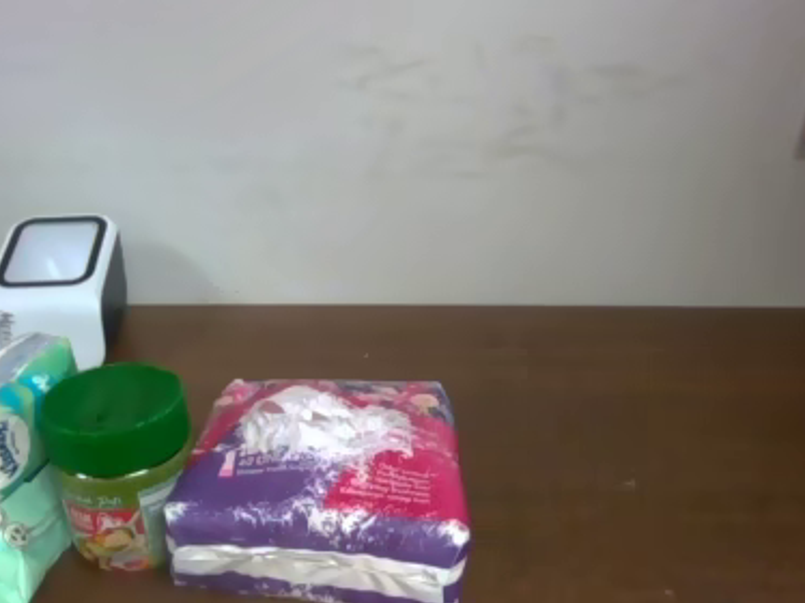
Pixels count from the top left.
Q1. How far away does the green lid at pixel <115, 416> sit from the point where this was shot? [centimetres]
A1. 31.0 centimetres

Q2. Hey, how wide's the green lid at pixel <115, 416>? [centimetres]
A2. 6.4 centimetres

